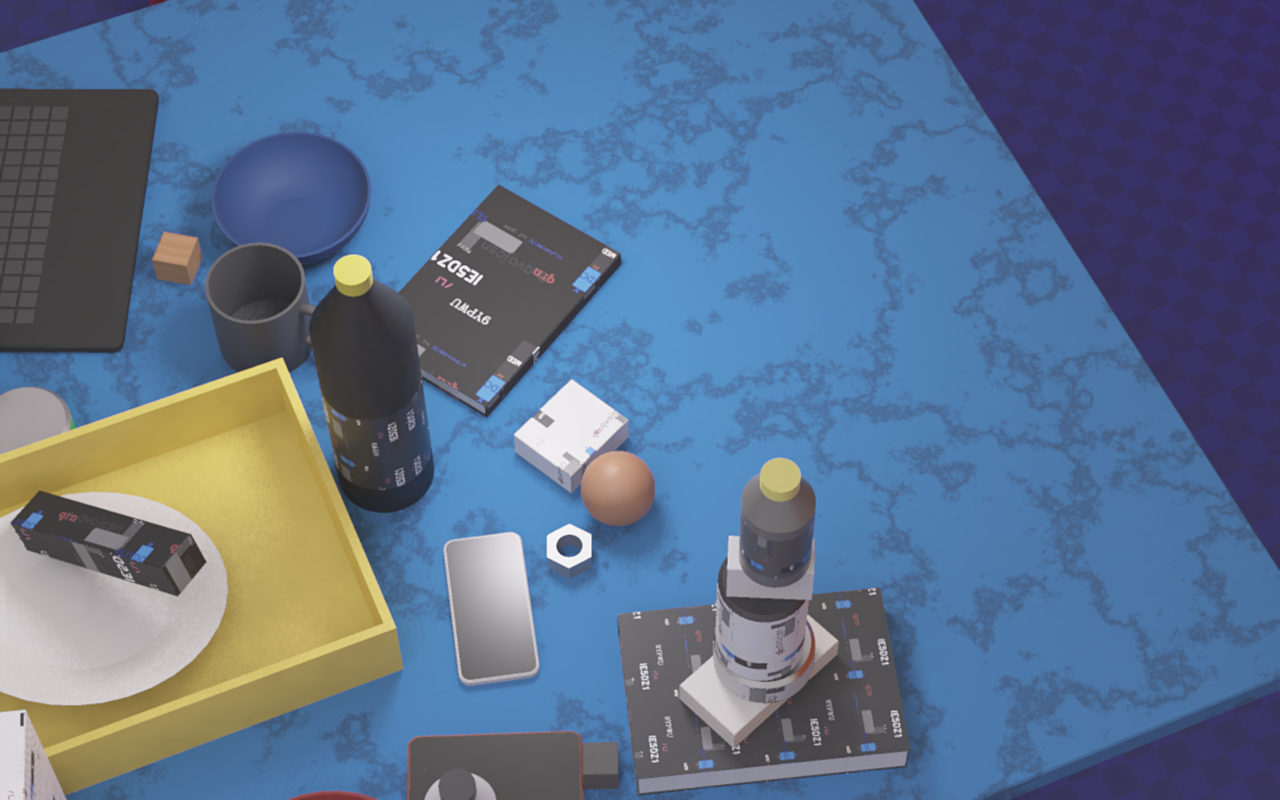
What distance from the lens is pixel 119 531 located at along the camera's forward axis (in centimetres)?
223.1

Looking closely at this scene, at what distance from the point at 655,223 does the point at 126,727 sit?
727mm

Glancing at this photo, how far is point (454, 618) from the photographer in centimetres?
228.2

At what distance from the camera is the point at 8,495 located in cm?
233.8

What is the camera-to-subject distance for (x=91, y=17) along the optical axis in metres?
3.704

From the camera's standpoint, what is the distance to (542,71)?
2634 millimetres

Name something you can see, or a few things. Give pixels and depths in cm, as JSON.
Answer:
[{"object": "phone", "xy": [491, 609], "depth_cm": 228.6}, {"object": "bottle", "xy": [777, 525], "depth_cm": 195.0}]

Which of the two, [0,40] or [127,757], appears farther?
[0,40]

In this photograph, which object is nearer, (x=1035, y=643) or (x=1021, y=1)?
(x=1035, y=643)

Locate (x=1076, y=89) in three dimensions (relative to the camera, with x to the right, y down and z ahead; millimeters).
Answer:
(606, -431, 3618)

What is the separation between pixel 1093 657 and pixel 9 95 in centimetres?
120.2

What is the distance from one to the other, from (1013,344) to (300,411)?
0.668 m

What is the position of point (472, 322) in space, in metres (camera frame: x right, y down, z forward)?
(-0.157, -0.073, 2.443)

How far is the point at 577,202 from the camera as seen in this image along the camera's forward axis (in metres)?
2.543

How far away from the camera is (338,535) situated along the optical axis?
2330mm

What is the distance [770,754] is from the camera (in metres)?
2.181

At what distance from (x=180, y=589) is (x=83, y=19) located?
66.93 inches

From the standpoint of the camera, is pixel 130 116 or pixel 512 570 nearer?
pixel 512 570
